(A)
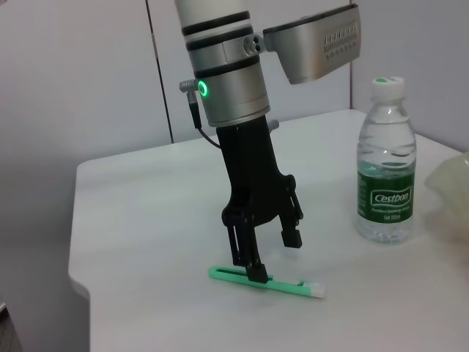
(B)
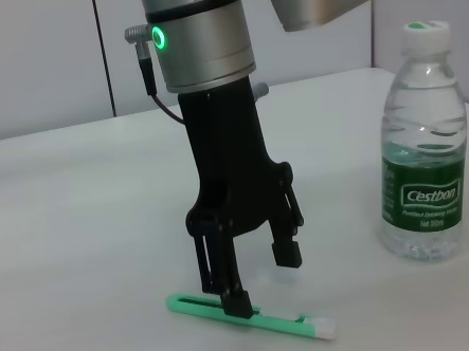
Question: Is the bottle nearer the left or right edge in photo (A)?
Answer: Right.

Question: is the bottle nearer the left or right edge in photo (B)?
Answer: Right.

